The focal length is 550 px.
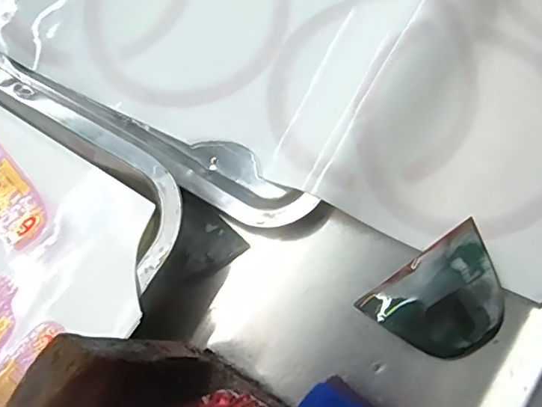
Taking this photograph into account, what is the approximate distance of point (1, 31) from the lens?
14.94 inches

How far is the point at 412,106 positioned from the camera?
34.3 centimetres

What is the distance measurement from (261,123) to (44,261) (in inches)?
6.10

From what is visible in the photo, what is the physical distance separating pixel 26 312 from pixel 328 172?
0.183 metres

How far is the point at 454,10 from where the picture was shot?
0.343 meters

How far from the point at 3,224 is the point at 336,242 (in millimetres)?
194

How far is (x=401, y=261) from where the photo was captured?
332 mm

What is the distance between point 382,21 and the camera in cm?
35.1

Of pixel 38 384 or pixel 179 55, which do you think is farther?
pixel 179 55

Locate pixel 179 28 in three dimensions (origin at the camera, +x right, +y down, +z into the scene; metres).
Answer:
(-0.064, -0.123, 0.388)

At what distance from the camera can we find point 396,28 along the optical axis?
0.346 metres

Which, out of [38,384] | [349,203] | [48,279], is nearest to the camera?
[38,384]

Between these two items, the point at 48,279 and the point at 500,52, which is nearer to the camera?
the point at 48,279

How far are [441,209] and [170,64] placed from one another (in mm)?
208

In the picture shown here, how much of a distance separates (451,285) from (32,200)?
0.807 feet

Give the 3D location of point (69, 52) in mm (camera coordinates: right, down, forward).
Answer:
(-141, -105, 386)

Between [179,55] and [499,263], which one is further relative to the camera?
[179,55]

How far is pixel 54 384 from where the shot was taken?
0.653 feet

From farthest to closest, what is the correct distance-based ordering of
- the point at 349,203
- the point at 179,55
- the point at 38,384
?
the point at 179,55 > the point at 349,203 > the point at 38,384

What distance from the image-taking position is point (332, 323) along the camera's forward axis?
32.8 cm

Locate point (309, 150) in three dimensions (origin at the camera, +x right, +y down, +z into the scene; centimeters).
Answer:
(2.4, -3.3, 33.9)

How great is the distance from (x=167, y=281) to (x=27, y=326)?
81 mm

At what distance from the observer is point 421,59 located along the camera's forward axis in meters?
0.343
